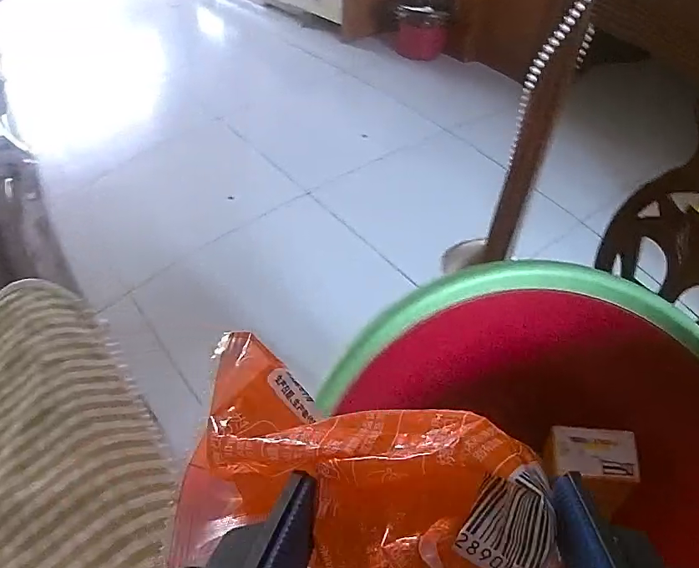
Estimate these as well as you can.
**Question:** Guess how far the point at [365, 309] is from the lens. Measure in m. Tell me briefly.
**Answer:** The point at [365, 309] has a depth from the camera of 1.23 meters.

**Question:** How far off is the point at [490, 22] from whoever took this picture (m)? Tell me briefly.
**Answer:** Looking through the camera, the point at [490, 22] is about 2.01 meters away.

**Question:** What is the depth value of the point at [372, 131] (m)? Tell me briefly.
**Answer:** From the lens, the point at [372, 131] is about 1.74 meters away.

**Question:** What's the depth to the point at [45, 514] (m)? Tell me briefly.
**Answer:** The point at [45, 514] sits 0.21 meters from the camera.

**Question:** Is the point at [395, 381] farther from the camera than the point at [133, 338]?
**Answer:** No.

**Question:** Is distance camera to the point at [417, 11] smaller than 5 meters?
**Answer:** Yes.

